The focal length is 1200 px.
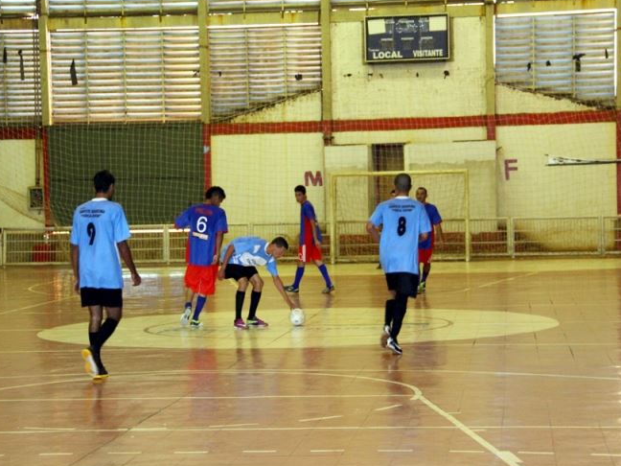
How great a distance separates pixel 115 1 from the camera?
38.1 meters

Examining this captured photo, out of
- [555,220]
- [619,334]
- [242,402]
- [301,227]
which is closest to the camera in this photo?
[242,402]

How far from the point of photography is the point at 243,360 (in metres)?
13.4

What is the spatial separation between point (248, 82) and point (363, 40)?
3871 mm

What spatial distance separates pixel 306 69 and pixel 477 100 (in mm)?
5465

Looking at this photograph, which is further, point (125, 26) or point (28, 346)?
point (125, 26)

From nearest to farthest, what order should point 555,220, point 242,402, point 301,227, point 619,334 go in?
point 242,402, point 619,334, point 301,227, point 555,220

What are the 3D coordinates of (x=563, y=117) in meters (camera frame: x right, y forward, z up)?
(7.73, 36.82, 3.54)

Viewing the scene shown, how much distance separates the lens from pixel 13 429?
9.41 m

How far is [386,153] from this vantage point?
123 feet

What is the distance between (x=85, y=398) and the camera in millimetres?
10956

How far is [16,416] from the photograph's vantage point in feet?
32.9

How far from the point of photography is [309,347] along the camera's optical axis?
1449cm

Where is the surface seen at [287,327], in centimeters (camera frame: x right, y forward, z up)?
(-32, 1694, -134)

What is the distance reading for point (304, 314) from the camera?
1821 centimetres

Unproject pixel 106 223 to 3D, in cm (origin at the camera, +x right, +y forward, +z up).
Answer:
(-205, 1202, 9)

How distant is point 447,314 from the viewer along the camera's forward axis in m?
18.5

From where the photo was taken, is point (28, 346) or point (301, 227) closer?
point (28, 346)

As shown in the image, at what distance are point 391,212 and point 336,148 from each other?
23.2 m

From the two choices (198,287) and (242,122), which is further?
(242,122)

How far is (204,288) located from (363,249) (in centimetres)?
1973

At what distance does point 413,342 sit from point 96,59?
84.4ft

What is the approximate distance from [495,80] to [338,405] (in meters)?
28.1
